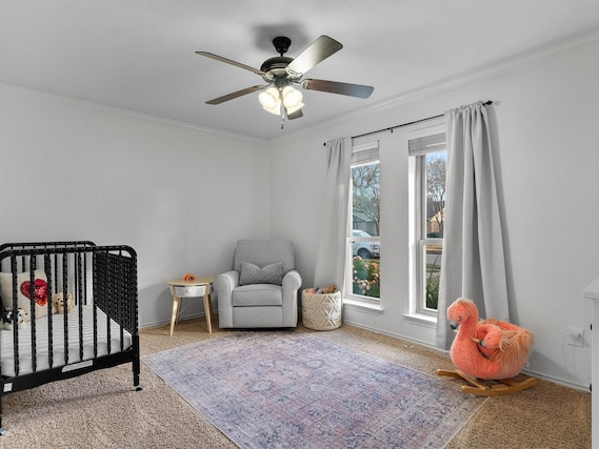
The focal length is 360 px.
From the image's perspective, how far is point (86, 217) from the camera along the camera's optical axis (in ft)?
11.6

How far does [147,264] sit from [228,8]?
2.86 metres

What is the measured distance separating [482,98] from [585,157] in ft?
2.89

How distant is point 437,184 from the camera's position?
349 centimetres

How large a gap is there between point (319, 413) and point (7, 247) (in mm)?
2887

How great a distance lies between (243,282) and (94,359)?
1999 mm

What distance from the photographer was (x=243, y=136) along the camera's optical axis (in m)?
4.80

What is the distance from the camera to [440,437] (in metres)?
1.96

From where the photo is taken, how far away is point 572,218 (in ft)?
8.39

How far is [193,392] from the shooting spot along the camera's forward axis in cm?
243

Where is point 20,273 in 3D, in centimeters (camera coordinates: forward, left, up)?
(280, 222, -39)

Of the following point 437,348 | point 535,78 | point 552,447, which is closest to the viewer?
point 552,447

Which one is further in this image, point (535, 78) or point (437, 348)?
point (437, 348)

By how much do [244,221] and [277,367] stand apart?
2.40 meters

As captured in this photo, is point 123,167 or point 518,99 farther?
point 123,167

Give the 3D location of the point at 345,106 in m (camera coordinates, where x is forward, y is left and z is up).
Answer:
(3.76, -0.48, 1.23)

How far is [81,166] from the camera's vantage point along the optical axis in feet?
11.5

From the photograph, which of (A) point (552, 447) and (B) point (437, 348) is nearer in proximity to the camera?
(A) point (552, 447)

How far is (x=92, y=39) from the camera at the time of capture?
7.75 ft

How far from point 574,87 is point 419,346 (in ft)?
7.80

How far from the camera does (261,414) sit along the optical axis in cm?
217

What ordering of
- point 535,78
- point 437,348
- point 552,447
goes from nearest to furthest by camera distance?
point 552,447 → point 535,78 → point 437,348

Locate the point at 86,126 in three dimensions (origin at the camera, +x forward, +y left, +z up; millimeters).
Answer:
(3546, 2135, 983)
